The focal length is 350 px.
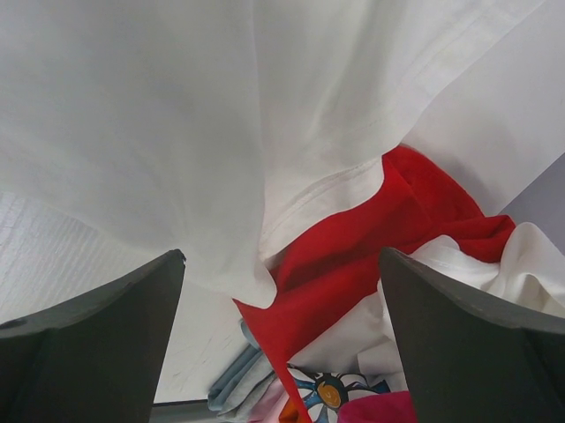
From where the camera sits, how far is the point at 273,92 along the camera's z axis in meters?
0.152

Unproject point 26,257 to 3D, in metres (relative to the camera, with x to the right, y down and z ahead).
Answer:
(-0.116, 0.019, 0.153)

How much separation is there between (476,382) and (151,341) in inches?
3.70

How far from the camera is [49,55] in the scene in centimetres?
11.1

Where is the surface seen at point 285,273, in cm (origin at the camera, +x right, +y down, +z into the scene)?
(0.1, 3.7, 22.2)

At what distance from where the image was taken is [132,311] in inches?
3.94

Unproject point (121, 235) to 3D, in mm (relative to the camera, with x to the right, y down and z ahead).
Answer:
(-79, 10, 168)

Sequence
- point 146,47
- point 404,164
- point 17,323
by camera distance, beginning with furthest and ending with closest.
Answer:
point 404,164 > point 146,47 > point 17,323

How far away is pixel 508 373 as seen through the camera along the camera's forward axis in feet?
0.211

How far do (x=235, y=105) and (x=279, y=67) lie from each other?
25 mm

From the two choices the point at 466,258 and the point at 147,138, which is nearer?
the point at 147,138

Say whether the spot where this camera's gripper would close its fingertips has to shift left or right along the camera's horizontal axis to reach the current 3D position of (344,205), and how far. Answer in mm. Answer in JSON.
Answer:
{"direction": "right", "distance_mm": 34}

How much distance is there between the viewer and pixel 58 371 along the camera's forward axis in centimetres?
6.8

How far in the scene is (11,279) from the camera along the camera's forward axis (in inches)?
6.18

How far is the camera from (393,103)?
0.489ft

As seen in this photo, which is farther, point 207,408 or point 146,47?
point 207,408

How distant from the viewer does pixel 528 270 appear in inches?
7.41

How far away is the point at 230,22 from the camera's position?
0.127 meters

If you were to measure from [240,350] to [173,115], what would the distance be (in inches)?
8.43

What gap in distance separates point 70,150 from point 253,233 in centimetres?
9.4

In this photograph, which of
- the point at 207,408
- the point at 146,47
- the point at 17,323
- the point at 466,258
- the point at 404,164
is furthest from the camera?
the point at 207,408

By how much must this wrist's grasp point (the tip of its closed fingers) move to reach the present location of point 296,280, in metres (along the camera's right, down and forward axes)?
(0.009, 0.024, 0.074)

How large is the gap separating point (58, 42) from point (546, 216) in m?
0.443

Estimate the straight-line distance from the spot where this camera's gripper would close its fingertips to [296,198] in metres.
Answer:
0.054

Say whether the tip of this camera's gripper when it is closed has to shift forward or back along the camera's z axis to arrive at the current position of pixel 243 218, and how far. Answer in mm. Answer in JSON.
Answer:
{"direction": "forward", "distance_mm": 37}

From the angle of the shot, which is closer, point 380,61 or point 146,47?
point 146,47

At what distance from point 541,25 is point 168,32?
0.703 feet
